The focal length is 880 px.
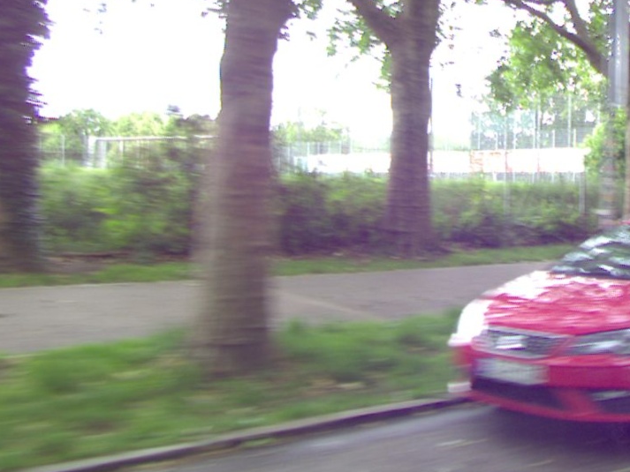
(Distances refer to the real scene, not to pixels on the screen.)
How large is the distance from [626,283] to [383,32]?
11.7 meters

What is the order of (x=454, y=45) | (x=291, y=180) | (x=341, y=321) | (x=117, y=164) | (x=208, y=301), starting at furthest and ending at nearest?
(x=454, y=45)
(x=291, y=180)
(x=117, y=164)
(x=341, y=321)
(x=208, y=301)

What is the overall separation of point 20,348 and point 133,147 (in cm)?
724

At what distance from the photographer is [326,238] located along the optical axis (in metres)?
17.4

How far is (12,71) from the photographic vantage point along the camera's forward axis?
12.7 meters

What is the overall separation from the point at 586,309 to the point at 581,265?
1.36m

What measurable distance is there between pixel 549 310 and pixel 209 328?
2.78 meters

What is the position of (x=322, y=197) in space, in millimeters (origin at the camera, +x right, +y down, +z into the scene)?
(185, -718, 16902)

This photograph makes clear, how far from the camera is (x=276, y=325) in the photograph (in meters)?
8.57

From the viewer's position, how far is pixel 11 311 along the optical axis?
996 cm

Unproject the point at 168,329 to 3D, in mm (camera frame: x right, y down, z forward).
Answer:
(-1237, 777, 7962)

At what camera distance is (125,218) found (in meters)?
15.4

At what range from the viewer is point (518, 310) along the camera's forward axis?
564 cm

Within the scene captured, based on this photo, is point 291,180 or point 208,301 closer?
point 208,301

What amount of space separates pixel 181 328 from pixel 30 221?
6.03 m

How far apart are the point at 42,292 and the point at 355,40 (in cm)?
1447

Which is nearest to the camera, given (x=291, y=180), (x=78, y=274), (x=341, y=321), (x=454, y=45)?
(x=341, y=321)

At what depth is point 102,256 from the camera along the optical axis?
14913 millimetres

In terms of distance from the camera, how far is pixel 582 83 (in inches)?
2968

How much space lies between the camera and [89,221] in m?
16.4

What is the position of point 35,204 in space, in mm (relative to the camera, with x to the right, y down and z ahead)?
(-3899, -458, 13269)

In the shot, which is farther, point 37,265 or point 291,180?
point 291,180

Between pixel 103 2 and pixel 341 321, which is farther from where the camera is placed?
pixel 103 2
